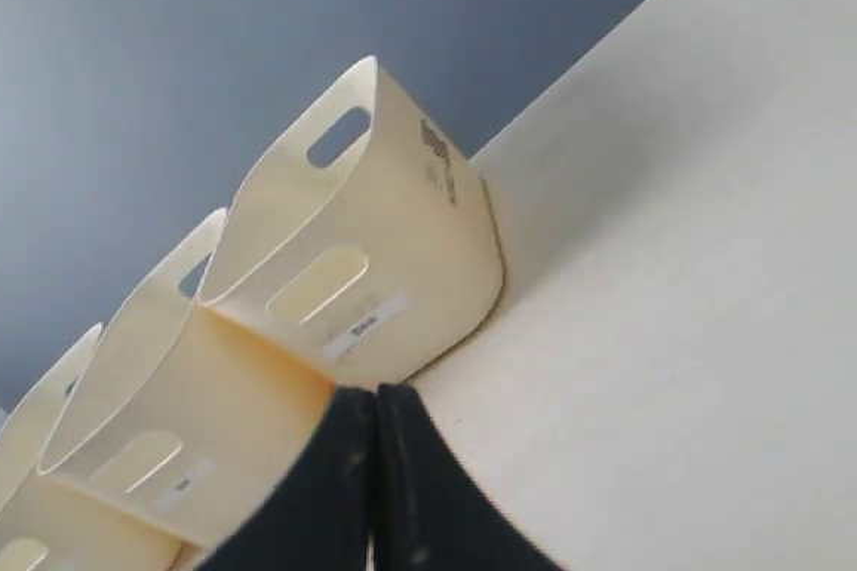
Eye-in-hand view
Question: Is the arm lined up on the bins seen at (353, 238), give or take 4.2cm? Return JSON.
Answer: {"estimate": false}

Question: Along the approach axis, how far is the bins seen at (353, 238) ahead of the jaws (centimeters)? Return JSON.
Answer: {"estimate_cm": 31.4}

